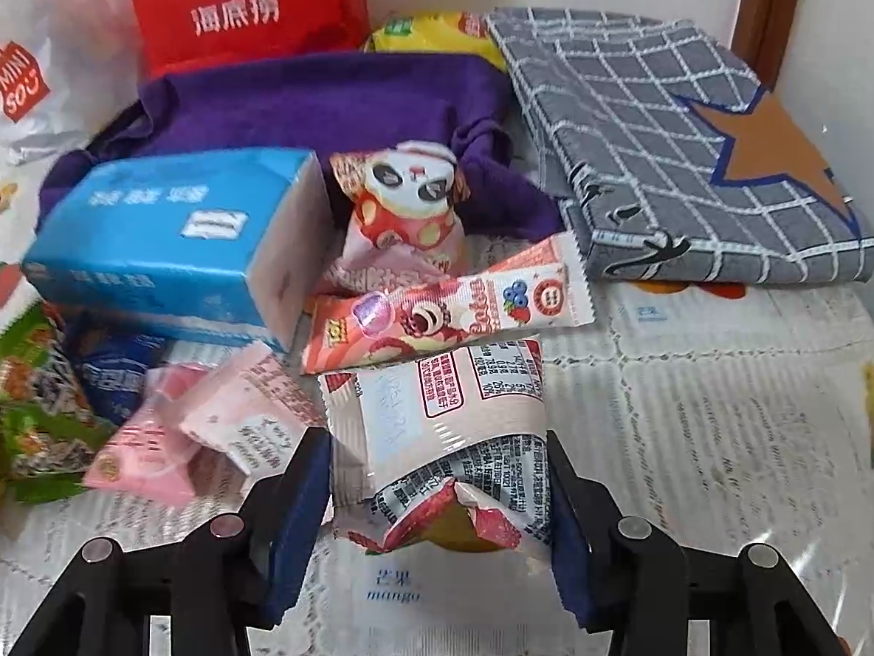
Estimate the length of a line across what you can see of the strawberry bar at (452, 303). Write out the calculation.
Actual size ≈ 11.9 cm
Edge pixels: (310, 331), (585, 277)
Size in pixels = √((585 - 310)² + (331 - 277)²) = 280 px
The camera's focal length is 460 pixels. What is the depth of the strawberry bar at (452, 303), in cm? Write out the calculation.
Depth = focal length × actual size / size in pixels = 460 × 11.9 / 280 = 19.6 cm
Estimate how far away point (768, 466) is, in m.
0.152
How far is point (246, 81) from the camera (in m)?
0.366
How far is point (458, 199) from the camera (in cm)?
19.3
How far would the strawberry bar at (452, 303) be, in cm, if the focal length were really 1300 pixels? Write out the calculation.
Depth = focal length × actual size / size in pixels = 1300 × 11.9 / 280 = 55.2 cm
